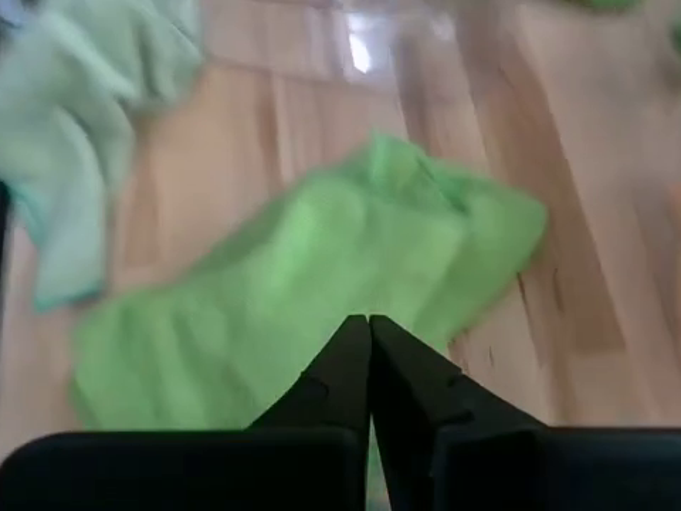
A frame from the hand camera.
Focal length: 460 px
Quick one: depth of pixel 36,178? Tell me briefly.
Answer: Looking through the camera, pixel 36,178 is about 33.9 cm away.
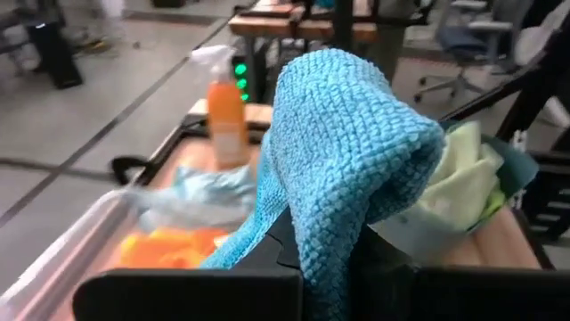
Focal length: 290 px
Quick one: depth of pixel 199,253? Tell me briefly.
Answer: Looking through the camera, pixel 199,253 is about 34.7 cm away.
